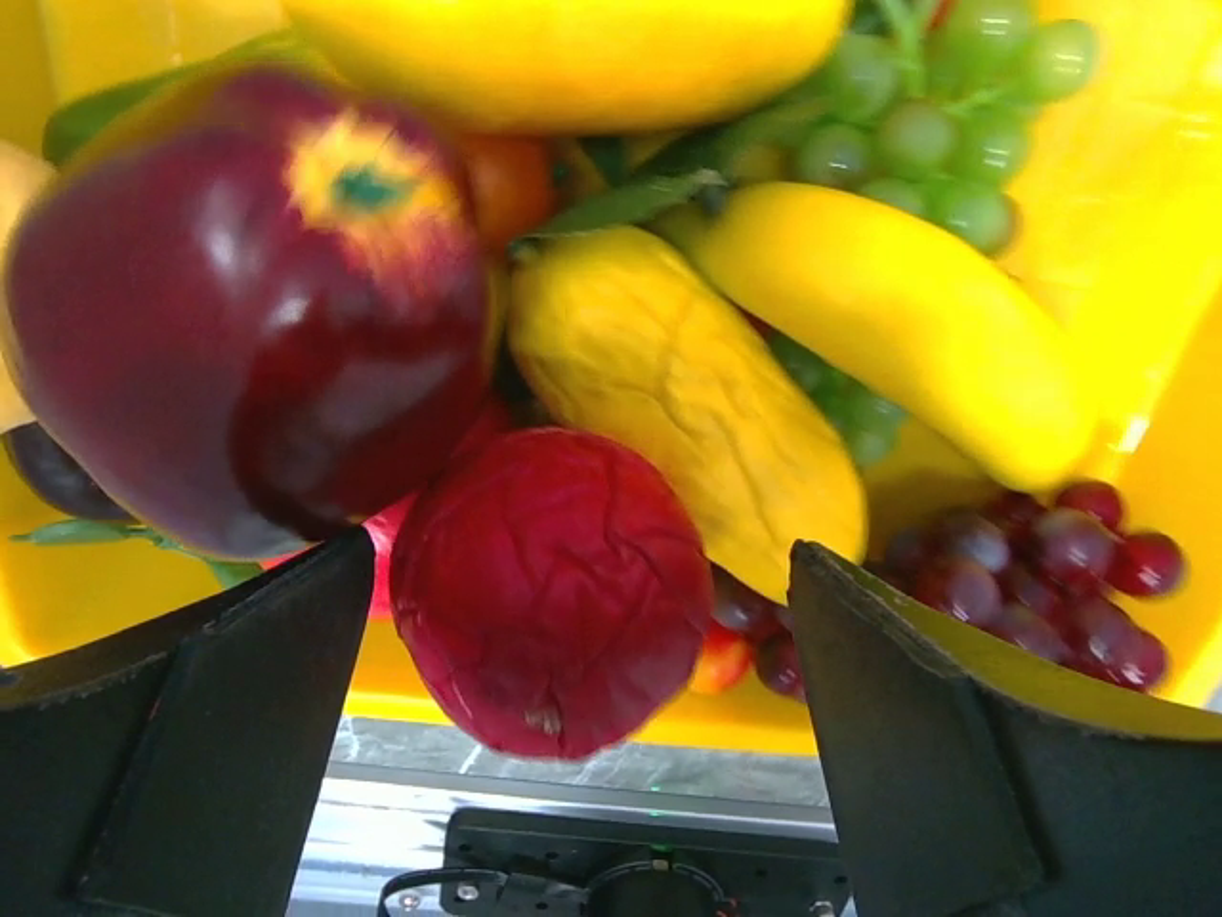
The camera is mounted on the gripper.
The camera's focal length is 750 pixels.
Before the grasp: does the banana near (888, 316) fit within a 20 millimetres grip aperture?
No.

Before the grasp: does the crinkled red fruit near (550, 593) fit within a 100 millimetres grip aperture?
Yes.

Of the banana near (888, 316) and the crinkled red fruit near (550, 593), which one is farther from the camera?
The banana.

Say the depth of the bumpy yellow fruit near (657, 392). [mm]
165 millimetres.

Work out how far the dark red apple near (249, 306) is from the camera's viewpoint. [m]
0.103 metres.

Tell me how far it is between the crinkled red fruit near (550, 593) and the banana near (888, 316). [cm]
9.5 centimetres.

